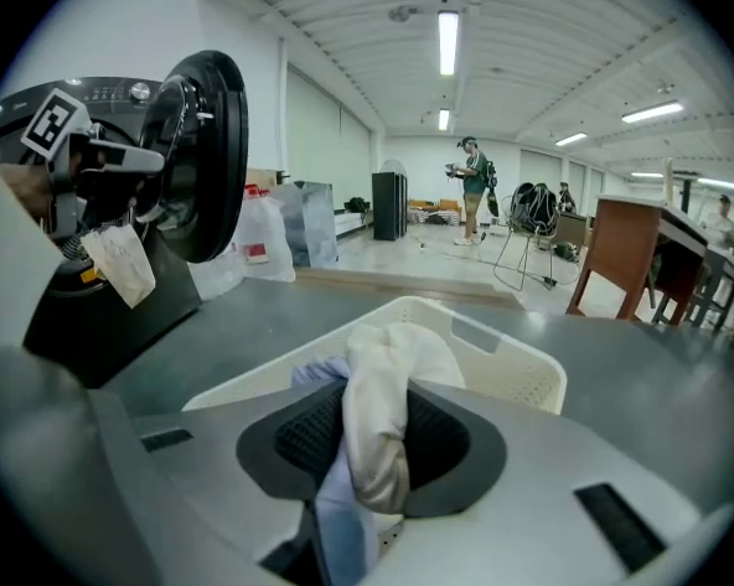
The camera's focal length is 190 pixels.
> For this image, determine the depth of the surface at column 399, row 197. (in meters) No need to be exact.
2.8 m
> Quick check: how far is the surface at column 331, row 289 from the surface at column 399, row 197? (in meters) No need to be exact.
2.7 m
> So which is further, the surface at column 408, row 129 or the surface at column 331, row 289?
The surface at column 408, row 129
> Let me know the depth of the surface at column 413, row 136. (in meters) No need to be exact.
4.4 m
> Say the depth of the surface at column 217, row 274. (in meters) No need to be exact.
0.7 m
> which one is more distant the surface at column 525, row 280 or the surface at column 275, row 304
The surface at column 525, row 280
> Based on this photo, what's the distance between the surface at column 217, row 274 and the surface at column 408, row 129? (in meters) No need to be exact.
6.2 m
